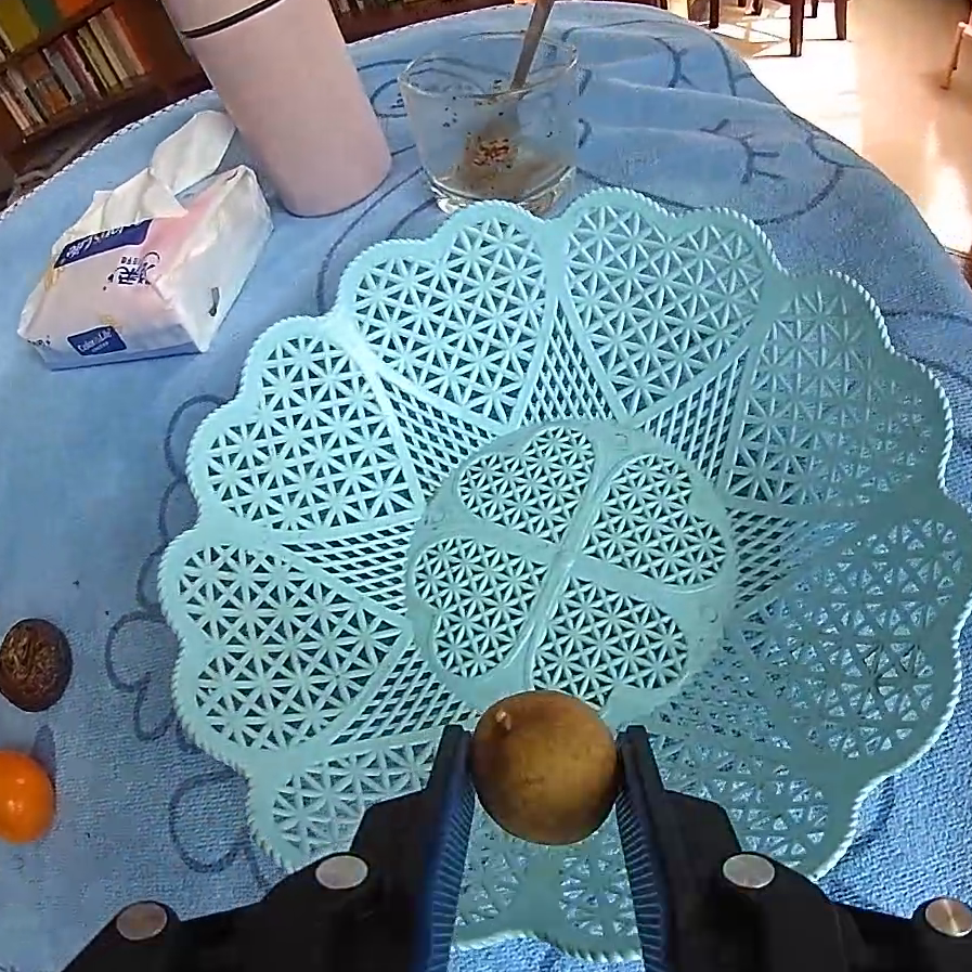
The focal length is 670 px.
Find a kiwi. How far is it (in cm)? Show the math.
Position in the image: (543, 749)
Opposite edges: (545, 690), (545, 843)
Apparent span = 843 - 690 = 153 px
Physical span ~ 2.6 cm
Distance = focal length * physical span / apparent span = 670 * 2.6 / 153 = 11.4 cm
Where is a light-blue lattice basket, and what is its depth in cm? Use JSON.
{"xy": [627, 465], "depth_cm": 21.2}
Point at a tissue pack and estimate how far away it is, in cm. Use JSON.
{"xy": [145, 274], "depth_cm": 23.1}
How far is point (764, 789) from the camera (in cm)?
15.1
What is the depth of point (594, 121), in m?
0.284
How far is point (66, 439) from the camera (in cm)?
26.5
